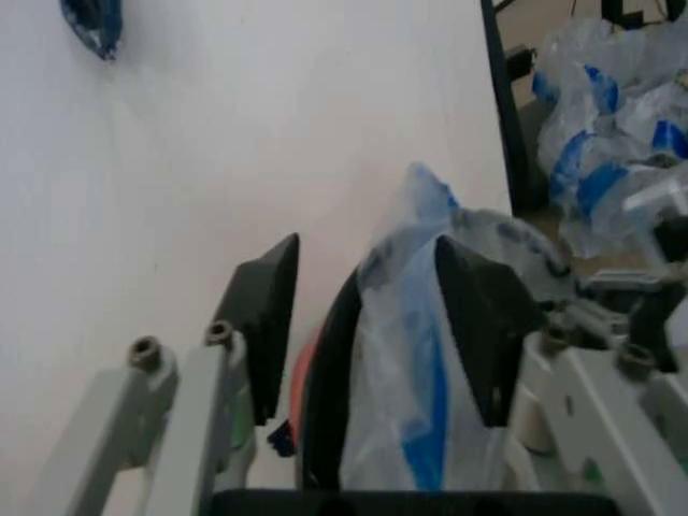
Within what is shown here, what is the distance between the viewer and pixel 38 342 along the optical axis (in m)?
0.34

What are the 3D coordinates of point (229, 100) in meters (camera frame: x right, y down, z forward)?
(-0.126, -0.135, 0.392)

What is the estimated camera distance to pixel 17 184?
0.31 meters

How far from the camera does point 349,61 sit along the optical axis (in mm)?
460

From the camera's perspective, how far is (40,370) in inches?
13.39

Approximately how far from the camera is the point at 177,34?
0.36 m

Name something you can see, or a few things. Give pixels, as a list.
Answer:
- bag (403,356)

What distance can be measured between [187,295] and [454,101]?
0.45 meters

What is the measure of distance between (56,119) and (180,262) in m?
0.15

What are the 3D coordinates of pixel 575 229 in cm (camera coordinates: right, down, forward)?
(50.1, -5.1, 74.5)

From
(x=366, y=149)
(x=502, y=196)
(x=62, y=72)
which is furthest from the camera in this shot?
(x=502, y=196)

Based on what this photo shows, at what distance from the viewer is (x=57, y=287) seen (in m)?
0.34

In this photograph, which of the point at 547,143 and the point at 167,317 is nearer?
the point at 167,317

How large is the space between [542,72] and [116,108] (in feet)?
3.38

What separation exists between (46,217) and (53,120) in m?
0.07

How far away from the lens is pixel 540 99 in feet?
3.25

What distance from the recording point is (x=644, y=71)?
0.82m

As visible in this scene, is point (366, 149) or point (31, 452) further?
point (366, 149)
